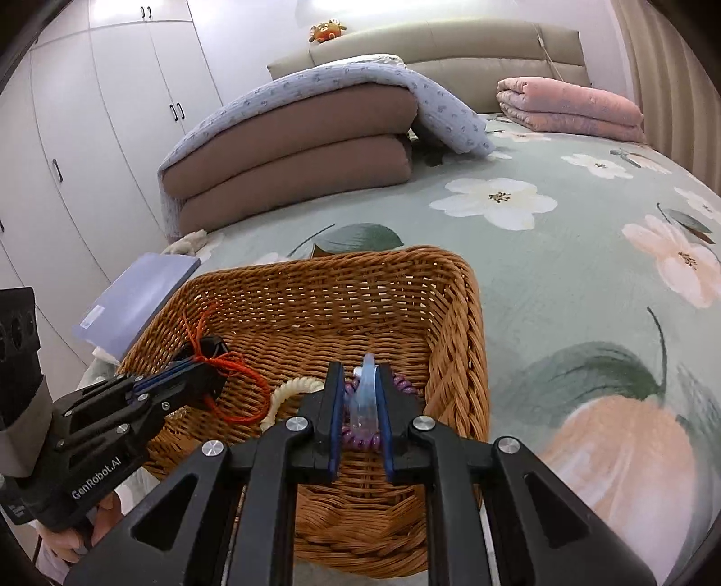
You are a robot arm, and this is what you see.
pixel (x=148, y=374) camera range: 8 inches.
greater camera distance (pixel (x=569, y=361), the lilac booklet near (x=139, y=297)): The lilac booklet near (x=139, y=297).
range to the lilac blanket near (x=300, y=84): 16 inches.
nearer to lens (pixel (x=234, y=316) / pixel (x=165, y=174)): Pixel (x=234, y=316).
pixel (x=192, y=167) observed depth: 20 inches.
depth order pixel (x=405, y=295) vs pixel (x=219, y=315) - farther: Pixel (x=219, y=315).
pixel (x=405, y=295) ↔ the lilac booklet near (x=139, y=297) distance: 18 inches.
